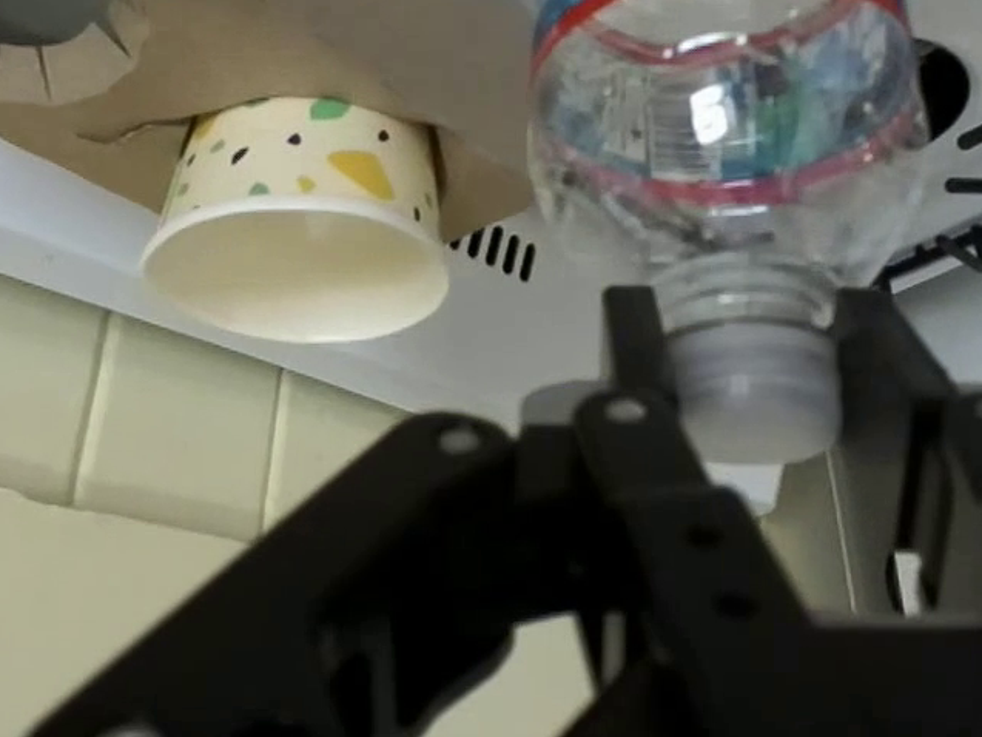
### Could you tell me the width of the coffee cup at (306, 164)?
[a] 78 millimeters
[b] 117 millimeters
a

